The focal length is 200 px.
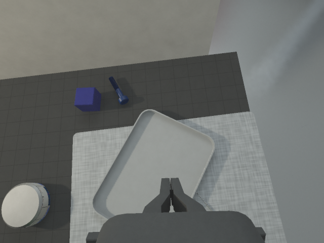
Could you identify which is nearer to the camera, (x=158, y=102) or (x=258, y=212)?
(x=258, y=212)

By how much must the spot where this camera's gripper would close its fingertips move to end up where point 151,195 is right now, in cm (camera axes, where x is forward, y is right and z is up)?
(23.7, -2.7, -9.7)

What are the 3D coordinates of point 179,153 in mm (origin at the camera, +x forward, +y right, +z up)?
(425, 37, -69)

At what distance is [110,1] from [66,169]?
19.47 inches

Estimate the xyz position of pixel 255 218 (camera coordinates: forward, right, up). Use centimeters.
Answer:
(38.0, 17.8, -18.4)

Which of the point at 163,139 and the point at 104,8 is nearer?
the point at 163,139

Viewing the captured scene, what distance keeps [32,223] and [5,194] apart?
0.11 m

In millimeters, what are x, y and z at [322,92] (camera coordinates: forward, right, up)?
(1058, 850, 151)

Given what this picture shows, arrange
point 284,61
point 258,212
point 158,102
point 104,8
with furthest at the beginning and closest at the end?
1. point 284,61
2. point 104,8
3. point 158,102
4. point 258,212

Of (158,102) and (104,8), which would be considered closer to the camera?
(158,102)

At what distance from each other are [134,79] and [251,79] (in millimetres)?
851

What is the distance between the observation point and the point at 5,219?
0.39 meters

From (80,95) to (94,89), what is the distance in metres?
0.03

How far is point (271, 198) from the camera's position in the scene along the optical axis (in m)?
0.39

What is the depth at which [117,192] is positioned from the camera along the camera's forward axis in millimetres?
414

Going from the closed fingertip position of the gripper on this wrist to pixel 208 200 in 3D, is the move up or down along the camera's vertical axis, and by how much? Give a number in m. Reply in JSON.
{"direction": "down", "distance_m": 0.102}

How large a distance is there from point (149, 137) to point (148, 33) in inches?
18.40

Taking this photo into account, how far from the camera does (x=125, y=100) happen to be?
462mm

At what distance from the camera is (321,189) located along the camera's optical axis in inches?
36.44

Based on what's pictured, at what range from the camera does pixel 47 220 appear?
0.41m

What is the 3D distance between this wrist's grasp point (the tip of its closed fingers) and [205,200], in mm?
263

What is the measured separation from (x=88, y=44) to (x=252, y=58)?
0.89 m

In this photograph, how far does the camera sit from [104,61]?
0.88 m

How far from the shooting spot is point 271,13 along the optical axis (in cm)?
123.3

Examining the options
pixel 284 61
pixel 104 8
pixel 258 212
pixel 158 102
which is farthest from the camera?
pixel 284 61

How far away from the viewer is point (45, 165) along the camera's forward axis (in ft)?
1.48

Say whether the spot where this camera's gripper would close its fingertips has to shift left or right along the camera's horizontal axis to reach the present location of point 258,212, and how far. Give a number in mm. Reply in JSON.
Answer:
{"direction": "right", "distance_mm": 179}
